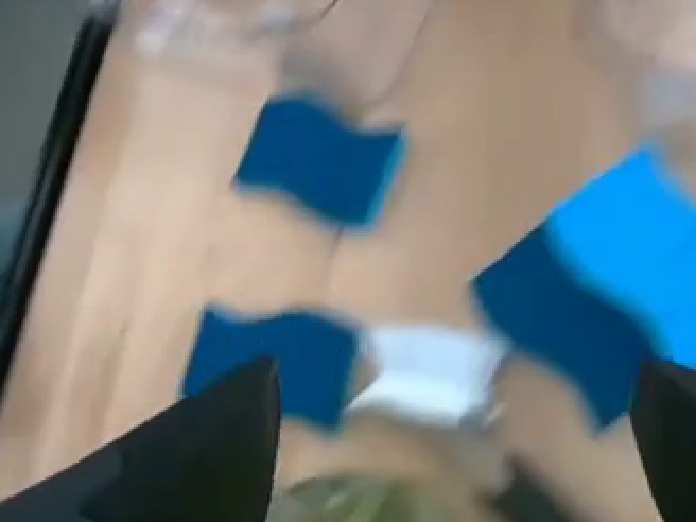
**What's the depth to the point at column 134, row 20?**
21.8 in from the camera.

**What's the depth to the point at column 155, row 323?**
18.0 in from the camera.

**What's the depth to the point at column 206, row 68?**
20.1 in from the camera.

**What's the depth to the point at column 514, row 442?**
13.9 in from the camera.

